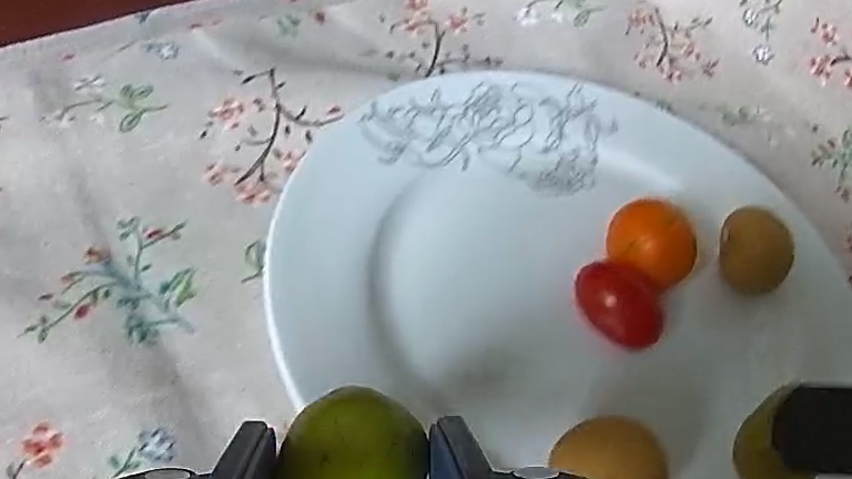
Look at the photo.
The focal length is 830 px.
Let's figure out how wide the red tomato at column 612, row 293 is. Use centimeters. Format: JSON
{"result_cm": 2.1}
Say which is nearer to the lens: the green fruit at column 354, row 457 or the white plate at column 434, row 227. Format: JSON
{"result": "green fruit"}
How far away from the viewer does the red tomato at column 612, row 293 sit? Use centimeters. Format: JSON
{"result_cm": 23.4}
